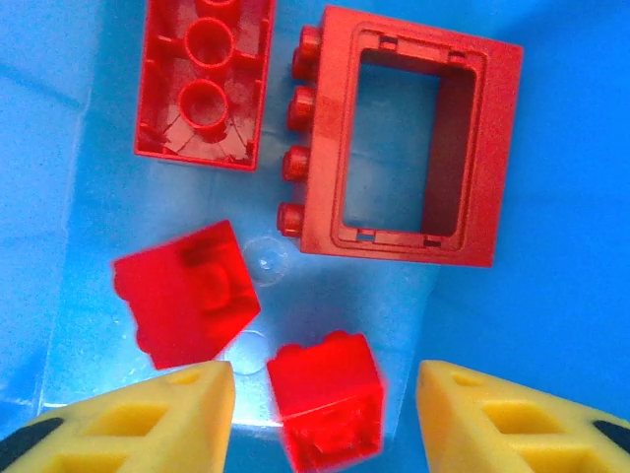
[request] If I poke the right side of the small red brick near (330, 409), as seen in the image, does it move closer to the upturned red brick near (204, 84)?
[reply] yes
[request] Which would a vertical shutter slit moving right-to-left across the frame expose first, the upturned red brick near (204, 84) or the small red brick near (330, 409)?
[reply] the small red brick
